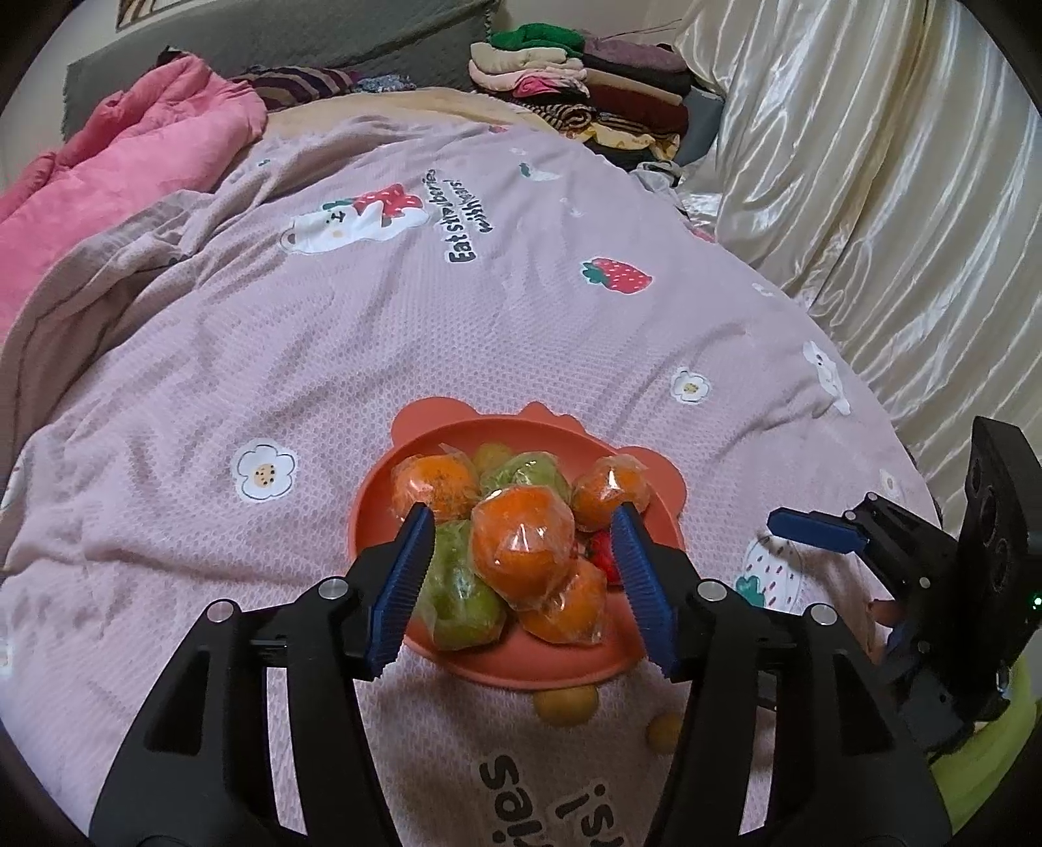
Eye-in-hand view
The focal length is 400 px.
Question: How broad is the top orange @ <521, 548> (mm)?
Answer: 37

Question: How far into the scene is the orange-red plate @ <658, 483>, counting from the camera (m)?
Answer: 0.201

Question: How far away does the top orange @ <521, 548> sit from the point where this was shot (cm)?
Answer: 11.8

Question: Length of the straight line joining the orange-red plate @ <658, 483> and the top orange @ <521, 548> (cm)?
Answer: 11.0

